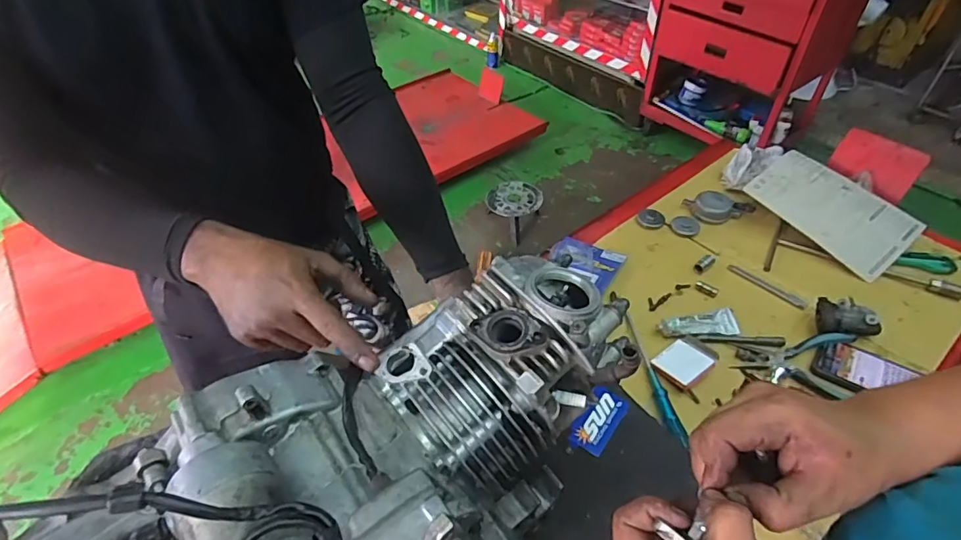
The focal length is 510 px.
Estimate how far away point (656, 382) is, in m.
0.758
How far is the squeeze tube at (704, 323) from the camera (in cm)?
82.7
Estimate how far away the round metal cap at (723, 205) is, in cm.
102.2
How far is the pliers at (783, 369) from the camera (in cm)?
78.1
